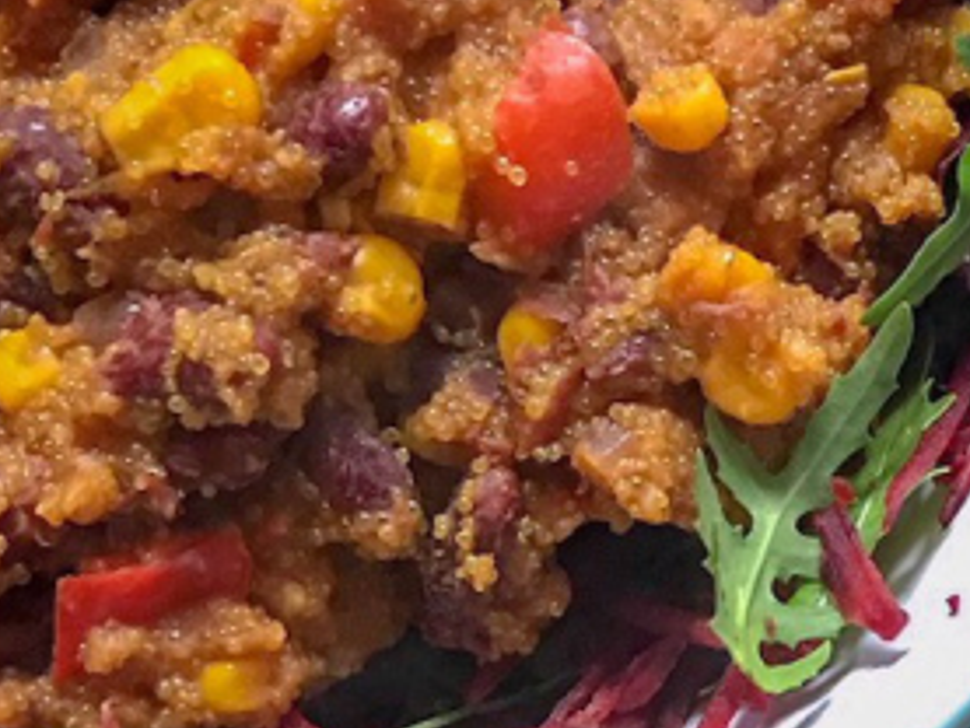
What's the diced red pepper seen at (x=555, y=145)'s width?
0.5 inches
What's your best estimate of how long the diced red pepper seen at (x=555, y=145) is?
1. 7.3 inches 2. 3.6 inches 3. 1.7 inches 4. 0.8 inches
4.
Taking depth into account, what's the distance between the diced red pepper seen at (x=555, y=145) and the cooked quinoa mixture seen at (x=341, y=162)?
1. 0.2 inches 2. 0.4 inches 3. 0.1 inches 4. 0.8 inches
4.
